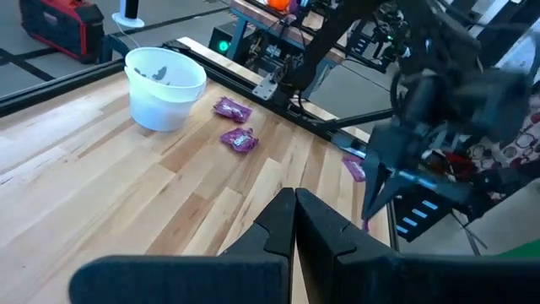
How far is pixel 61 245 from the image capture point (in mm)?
338

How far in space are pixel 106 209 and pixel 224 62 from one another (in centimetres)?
65.1

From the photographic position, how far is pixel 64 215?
364 mm

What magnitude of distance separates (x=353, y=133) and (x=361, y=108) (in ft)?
8.408

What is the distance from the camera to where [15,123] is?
0.435 meters

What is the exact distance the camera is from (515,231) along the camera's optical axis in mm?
2463

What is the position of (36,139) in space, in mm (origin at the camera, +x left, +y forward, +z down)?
(372, 428, -23)

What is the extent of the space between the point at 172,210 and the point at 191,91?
0.720 feet

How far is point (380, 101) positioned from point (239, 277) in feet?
13.148

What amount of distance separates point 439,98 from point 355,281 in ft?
1.203

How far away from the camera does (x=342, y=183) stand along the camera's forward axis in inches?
26.35

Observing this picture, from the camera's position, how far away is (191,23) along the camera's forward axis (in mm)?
3335

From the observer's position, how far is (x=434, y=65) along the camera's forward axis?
34.8 centimetres

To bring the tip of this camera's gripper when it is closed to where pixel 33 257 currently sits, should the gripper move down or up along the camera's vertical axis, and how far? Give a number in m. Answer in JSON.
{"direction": "down", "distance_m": 0.102}

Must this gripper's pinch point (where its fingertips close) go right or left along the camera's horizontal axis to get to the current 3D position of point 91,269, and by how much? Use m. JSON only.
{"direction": "left", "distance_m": 0.033}

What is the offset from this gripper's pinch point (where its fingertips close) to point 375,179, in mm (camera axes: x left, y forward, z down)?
(-132, 267, 16)

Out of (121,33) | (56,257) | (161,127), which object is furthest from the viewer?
(121,33)

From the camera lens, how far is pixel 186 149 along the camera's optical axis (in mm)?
546

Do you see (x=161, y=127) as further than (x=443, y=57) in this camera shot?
Yes

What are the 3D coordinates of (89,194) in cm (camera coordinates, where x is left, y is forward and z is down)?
(26.9, 39.9, 5.9)

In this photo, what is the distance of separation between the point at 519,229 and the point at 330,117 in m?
2.748

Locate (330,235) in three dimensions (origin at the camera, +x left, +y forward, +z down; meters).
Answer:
(-0.014, 0.067, 0.020)

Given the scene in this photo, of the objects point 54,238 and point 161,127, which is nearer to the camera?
point 54,238

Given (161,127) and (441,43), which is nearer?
(441,43)

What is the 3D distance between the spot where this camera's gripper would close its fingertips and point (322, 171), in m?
0.576

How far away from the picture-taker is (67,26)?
1807 mm

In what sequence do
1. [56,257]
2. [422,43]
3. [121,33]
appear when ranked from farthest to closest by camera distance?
[121,33] > [422,43] > [56,257]
